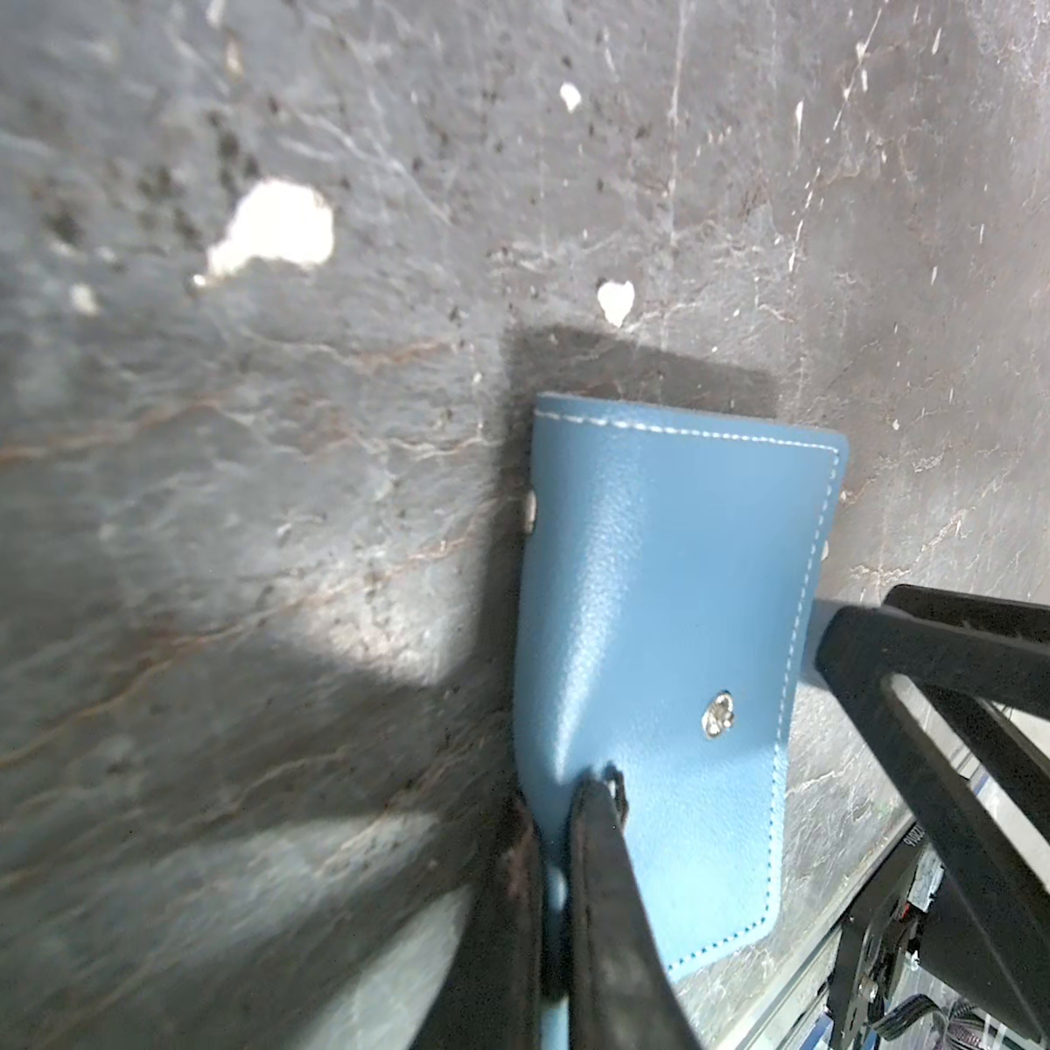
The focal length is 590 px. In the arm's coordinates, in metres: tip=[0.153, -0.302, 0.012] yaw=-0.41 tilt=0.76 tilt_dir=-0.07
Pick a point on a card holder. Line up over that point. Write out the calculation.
Card holder: pixel (674, 563)
Where the gripper would land: (514, 804)
Gap right in the picture ≈ 0.018 m
Gap up in the picture ≈ 0.042 m
Picture right, in the arm's axes = (cos(yaw), sin(yaw)) = (cos(-0.41), sin(-0.41)) = (0.917, -0.399)
Picture up, in the arm's axes = (-sin(yaw), cos(yaw)) = (0.399, 0.917)
Move = gap right · picture right + gap up · picture up = 0.018 · (0.917, -0.399) + 0.042 · (0.399, 0.917) = (0.033, 0.031) m
New position = tip + move = (0.153, -0.302) + (0.033, 0.031) = (0.186, -0.271) m
Distance to move = √(0.033² + 0.031²) = 0.045 m
Lined up to begin with (within 0.02 m)? 0.045 ≥ 0.02, so no
